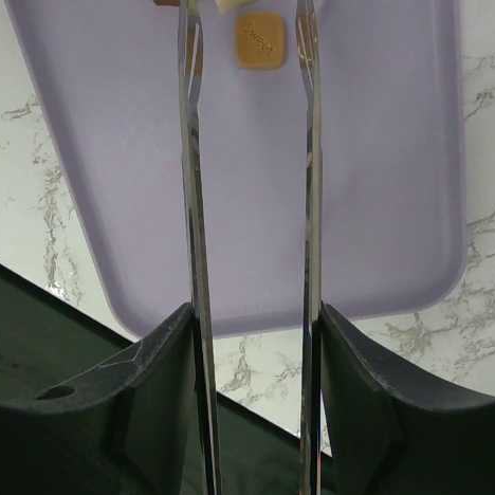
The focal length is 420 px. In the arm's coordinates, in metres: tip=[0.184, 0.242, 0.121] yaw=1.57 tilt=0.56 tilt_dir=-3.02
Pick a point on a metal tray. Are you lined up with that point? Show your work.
Metal tray: pixel (99, 55)
Spot straight below the gripper: (270, 233)
Offset right in the picture ≈ -0.093 m
Offset up in the picture ≈ 0.100 m
Picture right, in the arm's axes = (cos(yaw), sin(yaw)) = (cos(1.57), sin(1.57)) = (0.001, 1.000)
Picture up, in the arm's axes = (-sin(yaw), cos(yaw)) = (-1.000, 0.001)
Move = offset right × picture right + offset up × picture up = -0.093 × (0.001, 1.000) + 0.100 × (-1.000, 0.001) = (-0.100, -0.093) m
Goal = tip + move = (0.184, 0.242) + (-0.100, -0.093) = (0.084, 0.149) m
Distance to move = √((-0.100)² + (-0.093)²) = 0.137 m
Lined up (within 0.02 m)? 0.137 ≥ 0.02, so no
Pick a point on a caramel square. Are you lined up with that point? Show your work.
Caramel square: pixel (259, 31)
Spot straight below the gripper: (270, 233)
Offset right in the picture ≈ -0.005 m
Offset up in the picture ≈ 0.109 m
Picture right, in the arm's axes = (cos(yaw), sin(yaw)) = (cos(1.57), sin(1.57)) = (0.001, 1.000)
Picture up, in the arm's axes = (-sin(yaw), cos(yaw)) = (-1.000, 0.001)
Move = offset right × picture right + offset up × picture up = -0.005 × (0.001, 1.000) + 0.109 × (-1.000, 0.001) = (-0.109, -0.005) m
Goal = tip + move = (0.184, 0.242) + (-0.109, -0.005) = (0.075, 0.237) m
Distance to move = √((-0.109)² + (-0.005)²) = 0.109 m
Lined up (within 0.02 m)? 0.109 ≥ 0.02, so no
